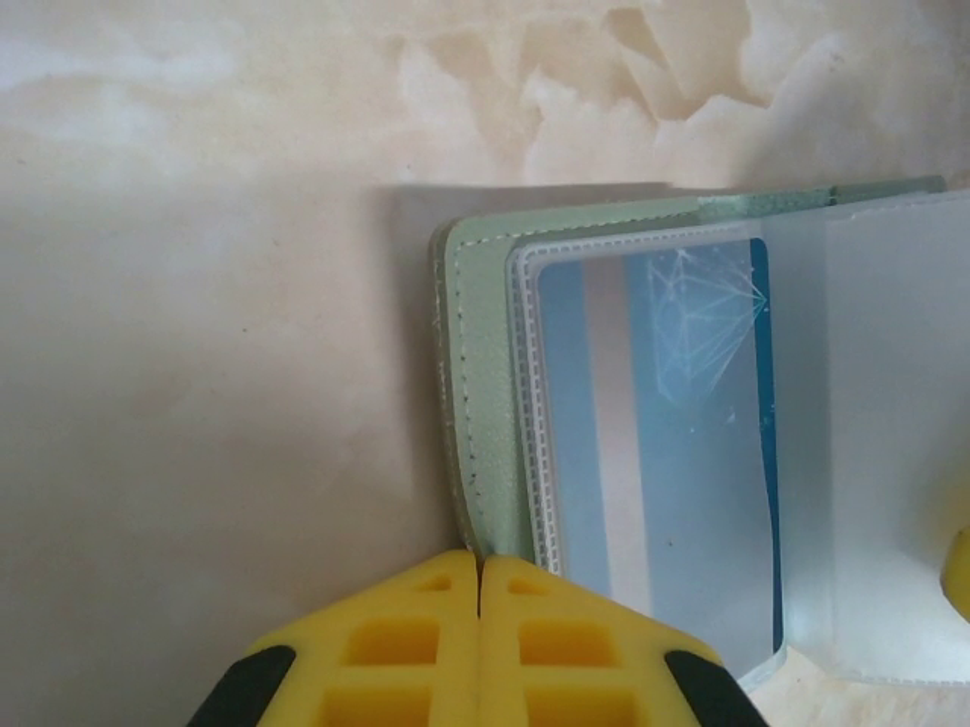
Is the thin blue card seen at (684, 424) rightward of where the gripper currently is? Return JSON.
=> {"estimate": true}
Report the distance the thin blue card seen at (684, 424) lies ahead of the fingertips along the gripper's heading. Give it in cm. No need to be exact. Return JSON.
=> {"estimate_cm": 2}
